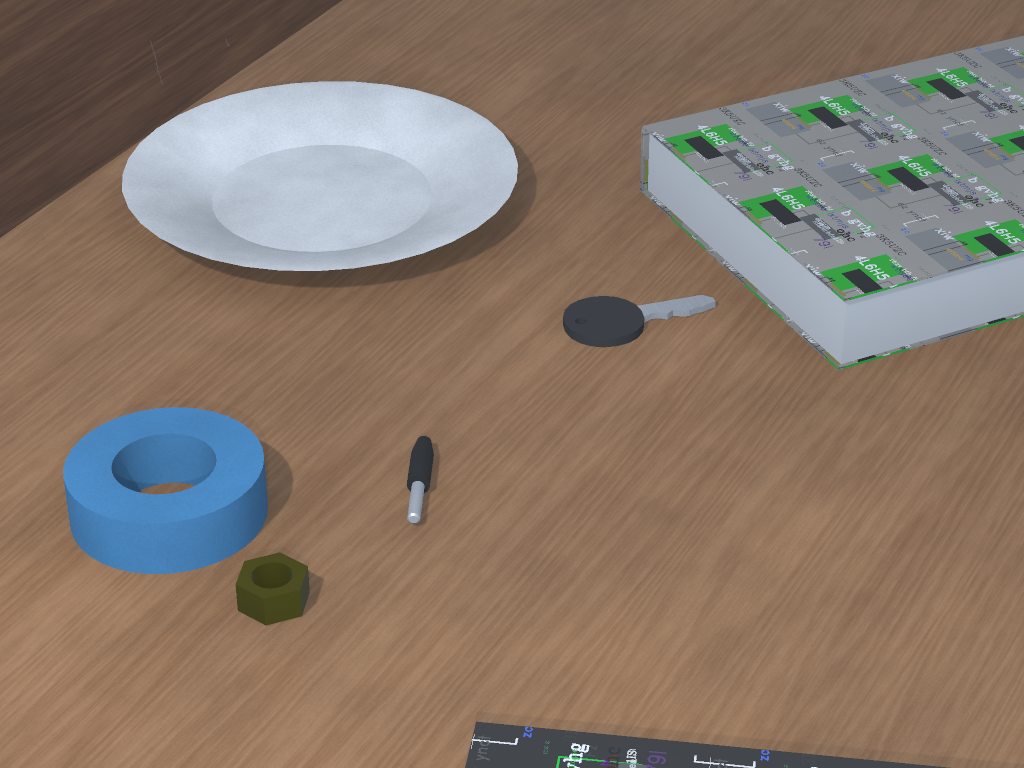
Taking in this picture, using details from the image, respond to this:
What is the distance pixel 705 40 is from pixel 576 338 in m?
0.247

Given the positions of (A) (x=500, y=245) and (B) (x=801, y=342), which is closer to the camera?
(B) (x=801, y=342)

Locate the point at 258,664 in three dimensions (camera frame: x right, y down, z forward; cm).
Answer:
(-7.2, 8.0, 67.4)

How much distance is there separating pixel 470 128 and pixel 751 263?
139 mm

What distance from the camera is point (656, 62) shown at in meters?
0.997

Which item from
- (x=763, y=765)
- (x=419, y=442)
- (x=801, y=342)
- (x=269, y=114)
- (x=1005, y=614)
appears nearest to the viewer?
(x=763, y=765)

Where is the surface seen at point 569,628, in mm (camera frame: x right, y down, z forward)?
(17, 71, 687)

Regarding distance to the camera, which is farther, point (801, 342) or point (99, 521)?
point (801, 342)

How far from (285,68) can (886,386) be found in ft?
1.077

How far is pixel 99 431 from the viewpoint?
73.9 cm

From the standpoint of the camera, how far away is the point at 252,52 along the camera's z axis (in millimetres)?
1329

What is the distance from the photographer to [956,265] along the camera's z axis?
31.57 inches

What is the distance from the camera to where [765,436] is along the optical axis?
76.8 centimetres

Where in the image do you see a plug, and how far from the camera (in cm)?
(419, 476), 73.8 cm

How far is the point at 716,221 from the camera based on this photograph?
2.815ft

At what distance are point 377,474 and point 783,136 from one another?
0.228m

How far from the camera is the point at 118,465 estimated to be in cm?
73.1

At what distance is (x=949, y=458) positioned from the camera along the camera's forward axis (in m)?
0.757
